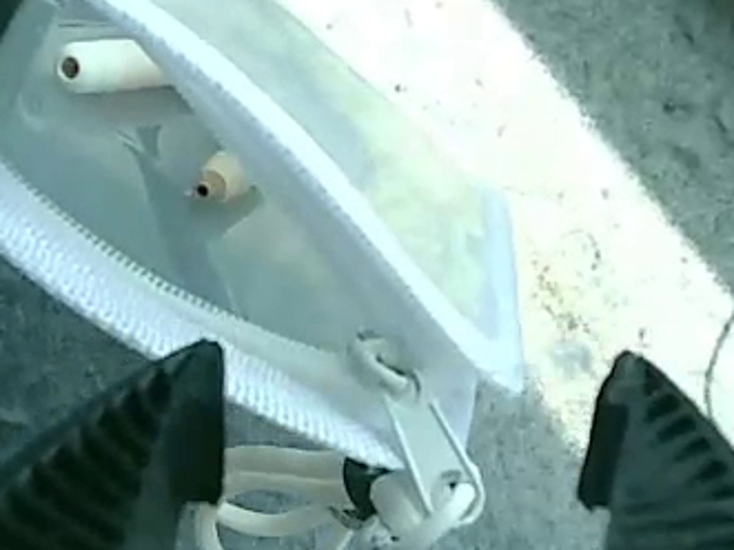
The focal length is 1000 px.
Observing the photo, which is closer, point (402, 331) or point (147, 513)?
point (147, 513)

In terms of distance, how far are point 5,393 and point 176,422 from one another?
0.707 ft

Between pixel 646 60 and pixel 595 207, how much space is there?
0.207 ft

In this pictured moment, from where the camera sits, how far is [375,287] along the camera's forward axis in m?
0.150

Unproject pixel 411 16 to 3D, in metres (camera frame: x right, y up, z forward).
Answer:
(0.017, 0.095, 0.361)

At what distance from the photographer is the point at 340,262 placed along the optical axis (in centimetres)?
15.0

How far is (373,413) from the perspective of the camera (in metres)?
0.152

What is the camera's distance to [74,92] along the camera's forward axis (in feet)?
0.680

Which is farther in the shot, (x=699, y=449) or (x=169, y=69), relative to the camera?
(x=169, y=69)

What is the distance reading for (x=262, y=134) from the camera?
14.2 cm

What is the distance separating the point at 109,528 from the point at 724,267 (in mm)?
320

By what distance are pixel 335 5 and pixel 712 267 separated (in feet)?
0.546

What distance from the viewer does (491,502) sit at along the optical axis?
34.1cm

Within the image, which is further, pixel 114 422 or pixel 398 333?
pixel 398 333

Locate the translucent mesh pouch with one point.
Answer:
[293,149]

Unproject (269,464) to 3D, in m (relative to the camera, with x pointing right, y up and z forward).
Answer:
(-0.022, -0.042, 0.224)

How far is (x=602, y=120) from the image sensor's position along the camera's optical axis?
1.224 feet

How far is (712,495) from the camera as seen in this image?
102mm
